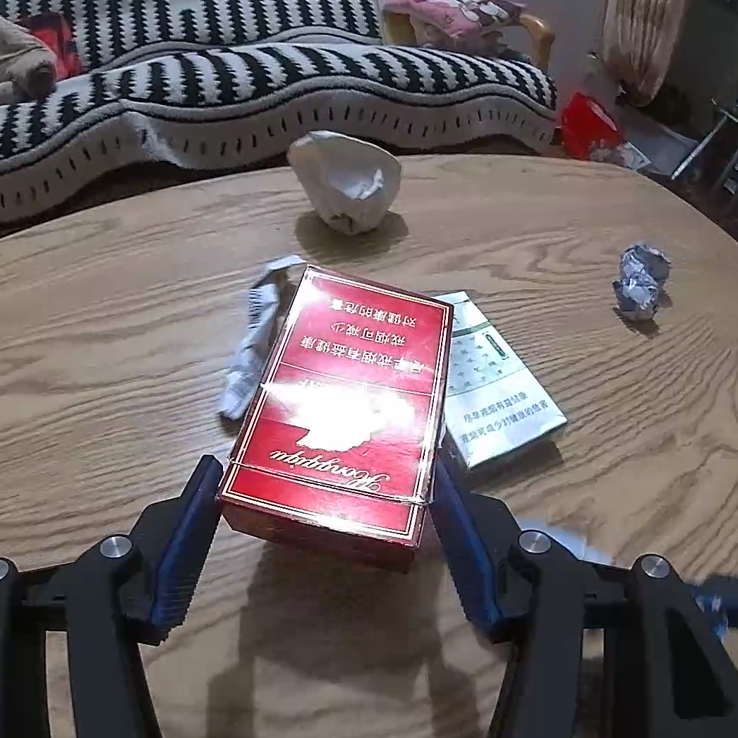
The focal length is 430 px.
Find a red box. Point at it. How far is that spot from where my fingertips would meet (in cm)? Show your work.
Where the fingertips would meet: pixel (319, 464), depth ≈ 13.1 cm
Red box: pixel (331, 463), depth ≈ 11.6 cm
Ahead = object depth - fingertip depth = 11.6 - 13.1 = -1.5 cm
Right of the fingertips ≈ 0.3 cm
Down from the fingertips ≈ -0.4 cm
Total distance = sqrt(ahead^2 + right^2 + down^2) = sqrt((-1.5)^2 + 0.3^2 + (-0.4)^2) = 1.6 cm
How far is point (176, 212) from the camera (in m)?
0.33
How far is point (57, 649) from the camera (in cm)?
11.5
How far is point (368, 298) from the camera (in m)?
0.15
